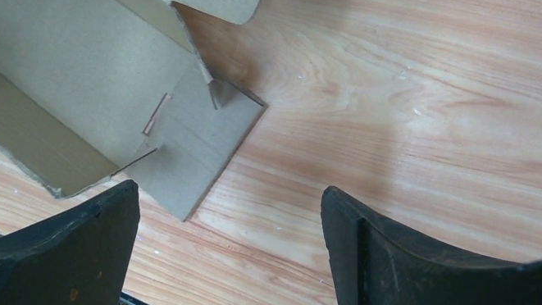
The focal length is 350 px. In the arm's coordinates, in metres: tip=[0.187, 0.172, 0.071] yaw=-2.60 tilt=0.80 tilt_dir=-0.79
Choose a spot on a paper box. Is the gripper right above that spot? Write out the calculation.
Paper box: pixel (61, 62)
Going straight down, the gripper lands at: (259, 166)
Gap right in the picture ≈ -0.133 m
Gap up in the picture ≈ 0.066 m
Picture right, in the arm's axes = (cos(yaw), sin(yaw)) = (cos(-2.60), sin(-2.60)) = (-0.857, -0.516)
Picture up, in the arm's axes = (-sin(yaw), cos(yaw)) = (0.516, -0.857)
Move = gap right × picture right + gap up × picture up = -0.133 × (-0.857, -0.516) + 0.066 × (0.516, -0.857) = (0.148, 0.012) m
Target = tip + move = (0.187, 0.172) + (0.148, 0.012) = (0.335, 0.184) m
Distance to move = √(0.148² + 0.012²) = 0.148 m
Lined up (within 0.02 m)? 0.148 ≥ 0.02, so no
